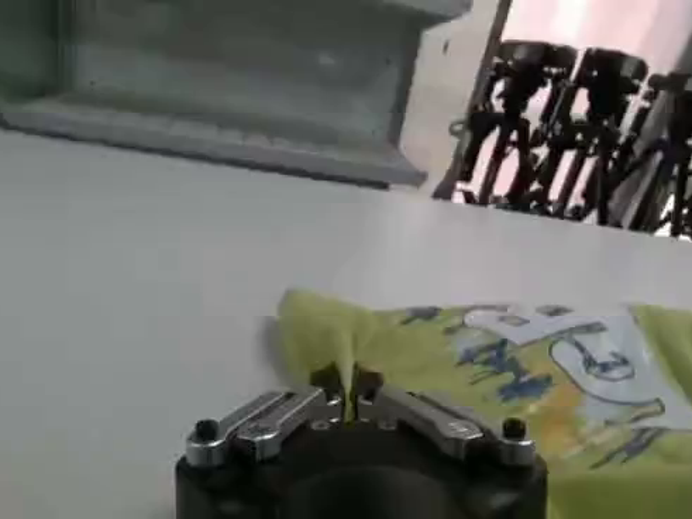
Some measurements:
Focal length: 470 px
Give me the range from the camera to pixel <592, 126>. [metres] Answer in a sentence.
From the lens, pixel <592, 126> is about 1.31 m away.
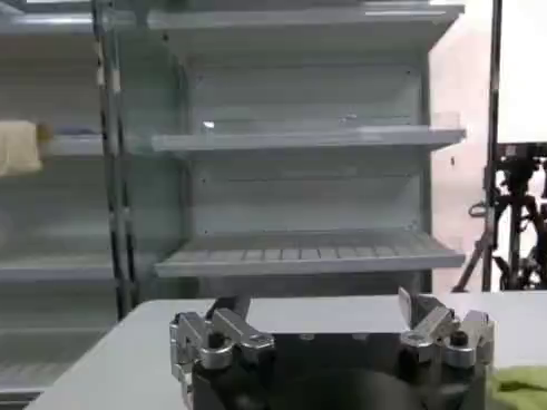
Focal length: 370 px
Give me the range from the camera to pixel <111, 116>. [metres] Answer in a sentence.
From the lens, pixel <111, 116> is about 0.94 m away.
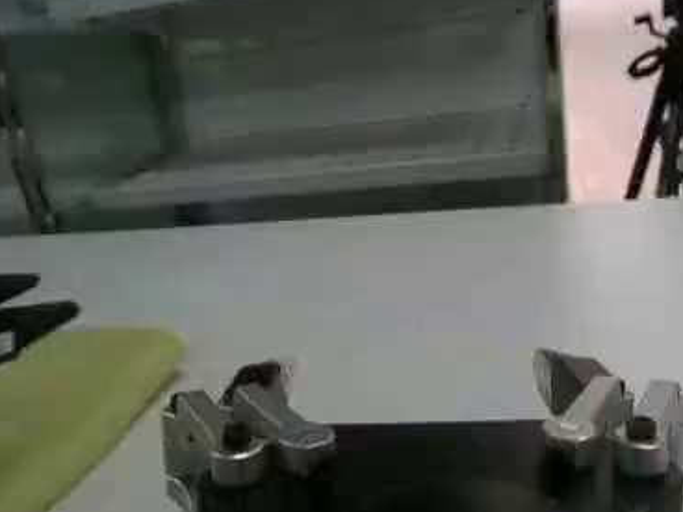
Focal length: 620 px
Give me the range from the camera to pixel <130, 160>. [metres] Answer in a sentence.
From the lens, pixel <130, 160> is about 1.42 m away.
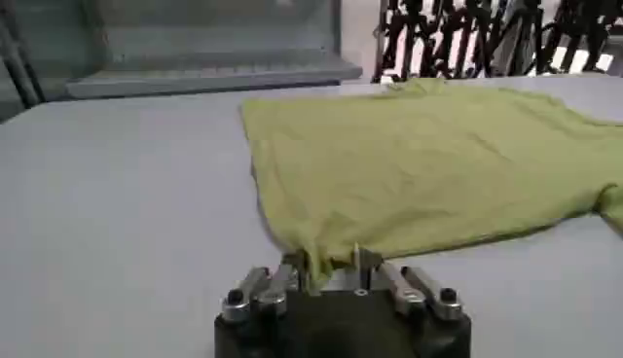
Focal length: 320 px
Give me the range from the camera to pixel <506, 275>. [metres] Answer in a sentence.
From the lens, pixel <506, 275> is about 0.22 m away.
